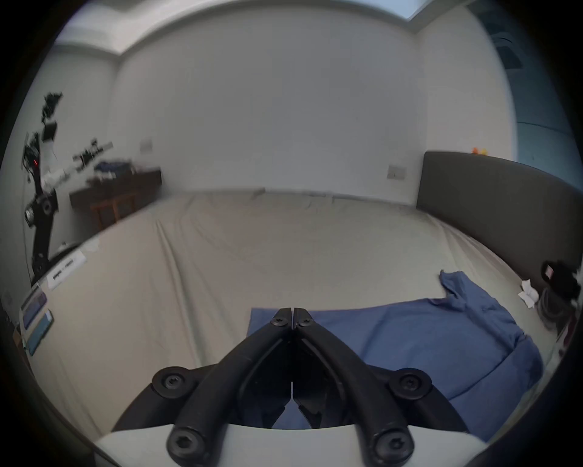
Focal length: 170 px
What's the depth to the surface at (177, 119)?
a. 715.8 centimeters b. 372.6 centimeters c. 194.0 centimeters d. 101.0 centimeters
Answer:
d. 101.0 centimeters
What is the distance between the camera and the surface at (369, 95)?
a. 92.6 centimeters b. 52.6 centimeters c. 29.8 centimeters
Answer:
a. 92.6 centimeters
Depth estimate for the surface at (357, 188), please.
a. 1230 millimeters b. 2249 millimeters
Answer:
a. 1230 millimeters
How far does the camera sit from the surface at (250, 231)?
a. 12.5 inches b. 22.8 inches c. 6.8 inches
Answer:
b. 22.8 inches
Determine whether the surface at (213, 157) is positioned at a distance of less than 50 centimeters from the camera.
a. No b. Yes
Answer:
a. No
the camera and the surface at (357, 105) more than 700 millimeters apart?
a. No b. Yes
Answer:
b. Yes
